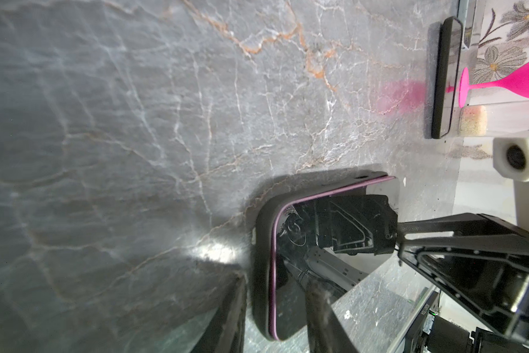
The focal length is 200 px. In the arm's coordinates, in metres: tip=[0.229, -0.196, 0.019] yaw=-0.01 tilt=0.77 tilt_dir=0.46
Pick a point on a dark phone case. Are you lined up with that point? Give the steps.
Dark phone case: at (261, 244)
Going straight down, the gripper lands at: (268, 285)
Error right in the picture ≈ 0.000 m
Error up in the picture ≈ 0.017 m
Picture right, in the arm's axes = (cos(yaw), sin(yaw)) = (cos(-0.01), sin(-0.01)) = (1.000, -0.010)
Picture up, in the arm's axes = (-sin(yaw), cos(yaw)) = (0.010, 1.000)
Move = error right × picture right + error up × picture up = 0.000 × (1.000, -0.010) + 0.017 × (0.010, 1.000) = (0.000, 0.017) m
Target = tip + move = (0.229, -0.196) + (0.000, 0.017) = (0.229, -0.179) m
Distance to move = √(0.000² + 0.017²) = 0.017 m
Lined up (within 0.02 m)? 0.017 < 0.02, so yes
